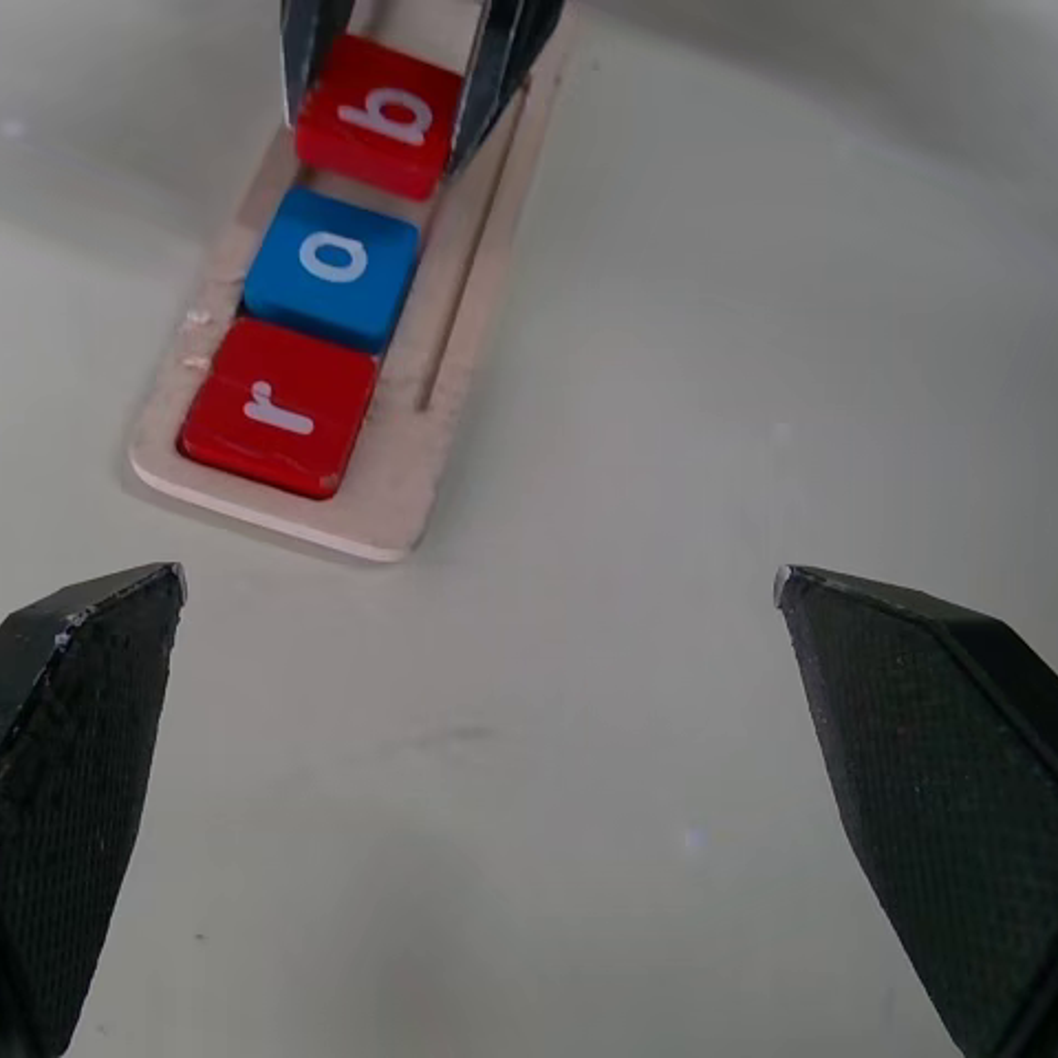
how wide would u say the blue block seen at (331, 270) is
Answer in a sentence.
A gripper closing on the blue block seen at (331, 270) needs an opening of about 30 millimeters.
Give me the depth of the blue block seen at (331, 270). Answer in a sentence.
From the viewpoint of this photo, the blue block seen at (331, 270) is 174 millimeters away.
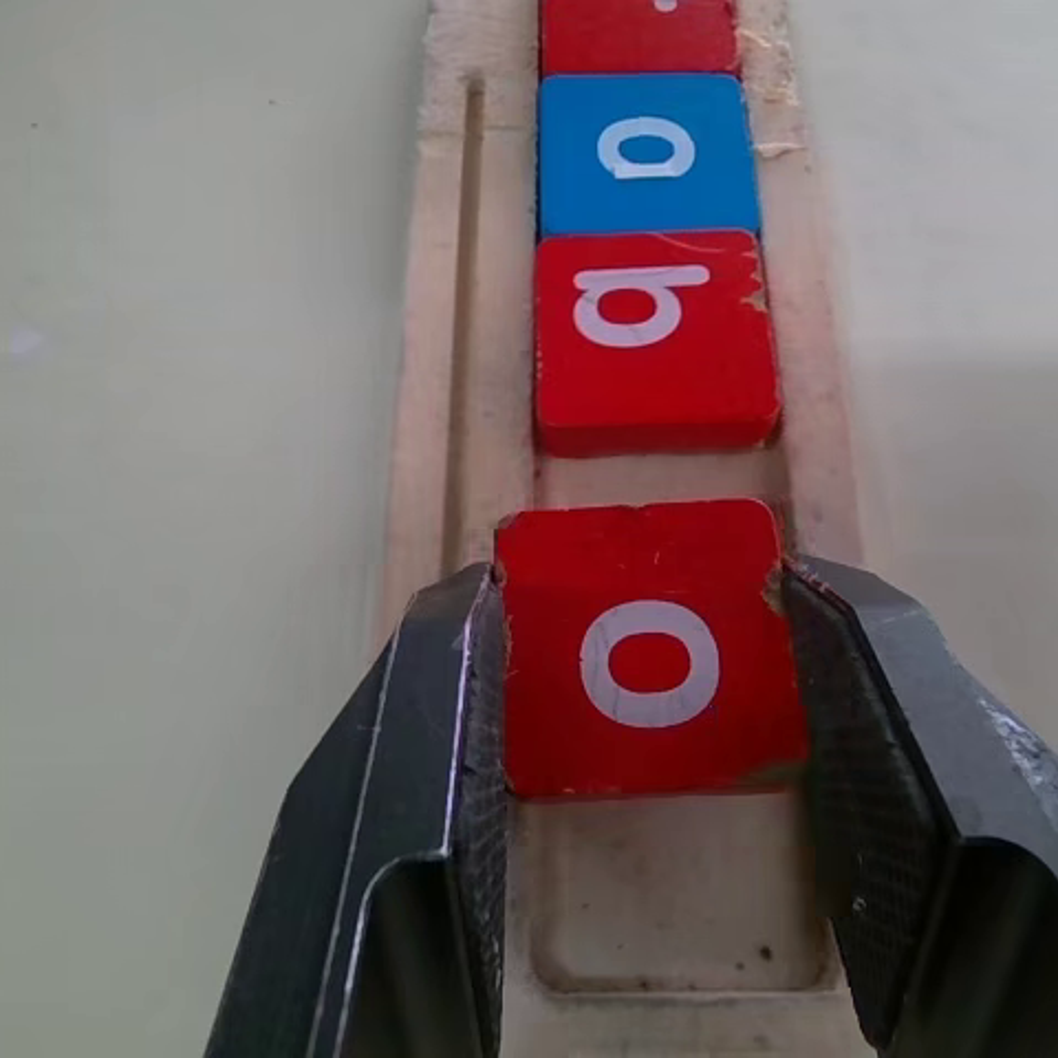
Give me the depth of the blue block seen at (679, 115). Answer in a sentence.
From the viewpoint of this photo, the blue block seen at (679, 115) is 128 millimeters away.
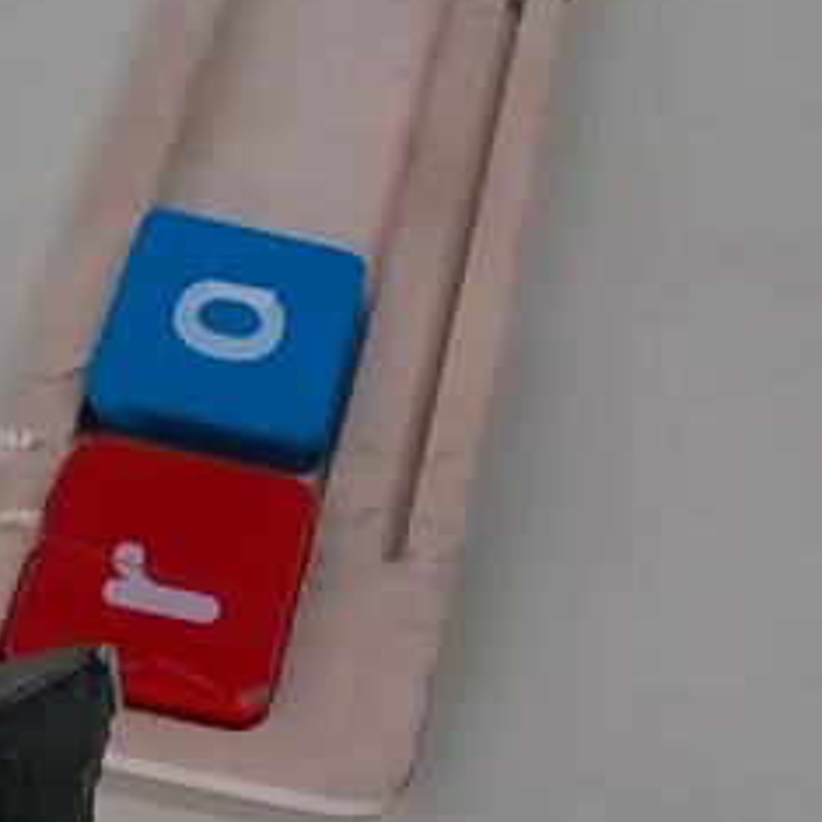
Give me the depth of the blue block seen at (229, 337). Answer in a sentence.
From the viewpoint of this photo, the blue block seen at (229, 337) is 170 millimeters away.
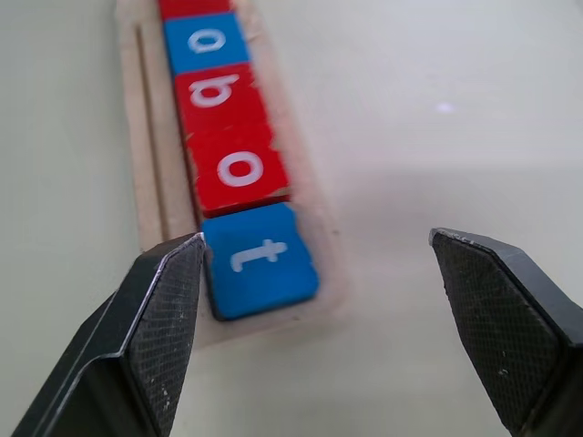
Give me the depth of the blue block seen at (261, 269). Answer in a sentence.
From the viewpoint of this photo, the blue block seen at (261, 269) is 109 millimeters away.
